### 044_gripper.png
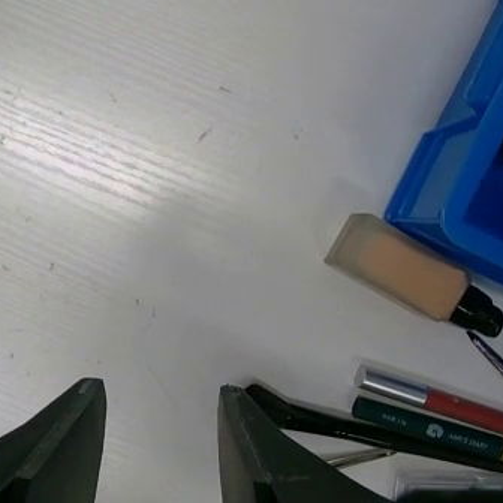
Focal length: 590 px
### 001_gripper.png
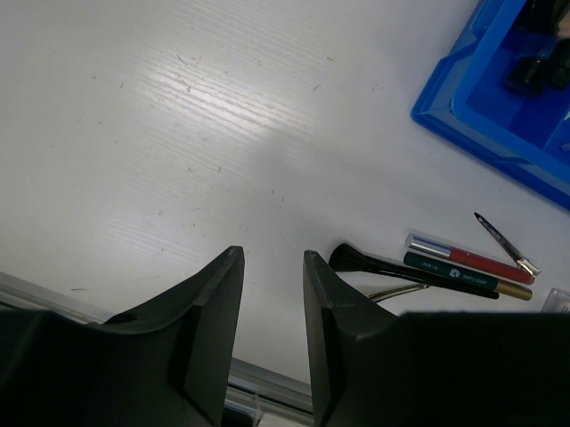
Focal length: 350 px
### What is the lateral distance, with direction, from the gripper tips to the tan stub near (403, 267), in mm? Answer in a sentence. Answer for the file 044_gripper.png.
The lateral move that lines the hand up with the tan stub near (403, 267) is 121 mm right.

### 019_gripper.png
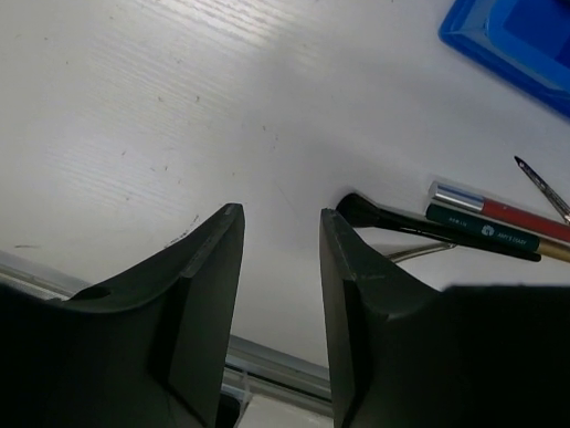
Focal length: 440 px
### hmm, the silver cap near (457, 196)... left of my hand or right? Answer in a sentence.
With the gripper as reference, the silver cap near (457, 196) sits to the right.

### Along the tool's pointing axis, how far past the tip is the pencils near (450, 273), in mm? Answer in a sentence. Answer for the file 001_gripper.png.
Along where the gripper points, the separation between its tips and the pencils near (450, 273) is 88 mm.

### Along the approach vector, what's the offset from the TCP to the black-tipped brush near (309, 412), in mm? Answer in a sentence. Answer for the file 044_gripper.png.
Ignoring sideways offset, the black-tipped brush near (309, 412) is ahead of the fingertips along the approach axis by 100 mm.

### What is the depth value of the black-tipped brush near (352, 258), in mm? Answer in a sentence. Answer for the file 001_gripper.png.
The distance between the lens and the black-tipped brush near (352, 258) is 327 mm.

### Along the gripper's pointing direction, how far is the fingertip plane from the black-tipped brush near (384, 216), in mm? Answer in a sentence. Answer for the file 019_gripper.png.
Projected onto the approach axis, the distance from the fingertips to the black-tipped brush near (384, 216) comes to 101 mm.

